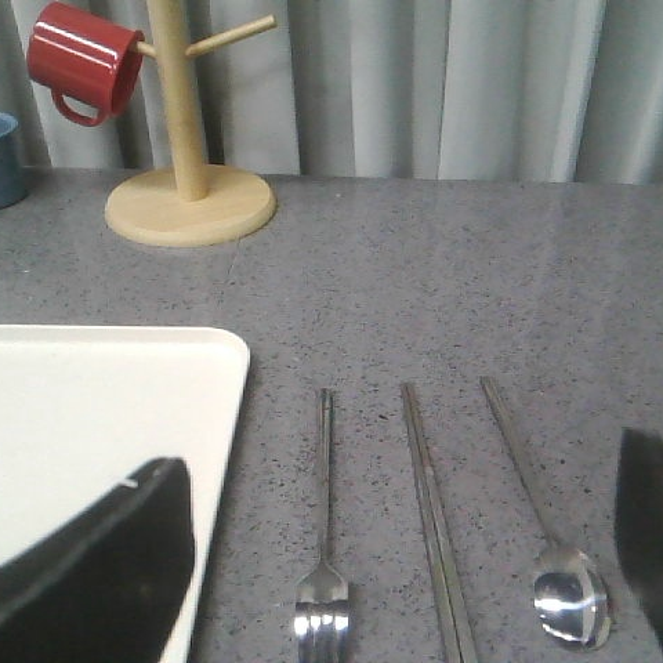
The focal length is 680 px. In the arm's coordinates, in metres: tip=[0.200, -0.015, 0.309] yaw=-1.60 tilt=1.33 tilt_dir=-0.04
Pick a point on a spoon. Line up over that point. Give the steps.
Spoon: pixel (571, 597)
Going straight down, the gripper lands: below the image
Offset right in the image ≈ 0.078 m
Offset up in the image ≈ 0.113 m
Image right, in the arm's axes = (cos(yaw), sin(yaw)) = (cos(-1.60), sin(-1.60)) = (-0.029, -1.000)
Image up, in the arm's axes = (-sin(yaw), cos(yaw)) = (1.000, -0.029)
Move = offset right * image right + offset up * image up = 0.078 * (-0.029, -1.000) + 0.113 * (1.000, -0.029) = (0.111, -0.081) m
Goal = tip + move = (0.200, -0.015) + (0.111, -0.081) = (0.311, -0.096) m
Length of the move = sqrt(0.111^2 + (-0.081)^2) = 0.137 m
Lined up before moving (within 0.02 m)? 0.137 >= 0.02, so no
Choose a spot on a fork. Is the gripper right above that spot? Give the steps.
Fork: pixel (322, 593)
Going straight down, the gripper lands: below the image
Offset right in the image ≈ -0.038 m
Offset up in the image ≈ 0.107 m
Image right, in the arm's axes = (cos(yaw), sin(yaw)) = (cos(-1.60), sin(-1.60)) = (-0.029, -1.000)
Image up, in the arm's axes = (-sin(yaw), cos(yaw)) = (1.000, -0.029)
Move = offset right * image right + offset up * image up = -0.038 * (-0.029, -1.000) + 0.107 * (1.000, -0.029) = (0.108, 0.035) m
Goal = tip + move = (0.200, -0.015) + (0.108, 0.035) = (0.308, 0.020) m
Length of the move = sqrt(0.108^2 + 0.035^2) = 0.114 m
Lined up (within 0.02 m)? 0.114 >= 0.02, so no
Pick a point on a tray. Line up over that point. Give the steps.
Tray: pixel (66, 408)
Going straight down, the gripper lands: below the image
Offset right in the image ≈ -0.202 m
Offset up in the image ≈ 0.228 m
Image right, in the arm's axes = (cos(yaw), sin(yaw)) = (cos(-1.60), sin(-1.60)) = (-0.029, -1.000)
Image up, in the arm's axes = (-sin(yaw), cos(yaw)) = (1.000, -0.029)
Move = offset right * image right + offset up * image up = -0.202 * (-0.029, -1.000) + 0.228 * (1.000, -0.029) = (0.234, 0.195) m
Goal = tip + move = (0.200, -0.015) + (0.234, 0.195) = (0.434, 0.180) m
Length of the move = sqrt(0.234^2 + 0.195^2) = 0.305 m
Lined up before moving (within 0.02 m)? 0.305 >= 0.02, so no
